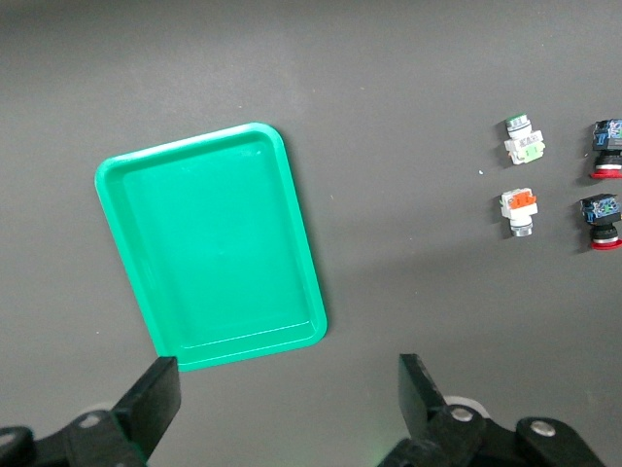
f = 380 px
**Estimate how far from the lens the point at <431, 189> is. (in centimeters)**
53.9 cm

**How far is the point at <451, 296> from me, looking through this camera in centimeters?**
57.8 cm

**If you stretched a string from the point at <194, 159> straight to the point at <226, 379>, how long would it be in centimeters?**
35.4 cm

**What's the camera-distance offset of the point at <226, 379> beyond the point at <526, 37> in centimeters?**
12.1 cm

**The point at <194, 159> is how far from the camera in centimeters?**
52.7 cm

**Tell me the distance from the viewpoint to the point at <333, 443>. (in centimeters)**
64.3 cm

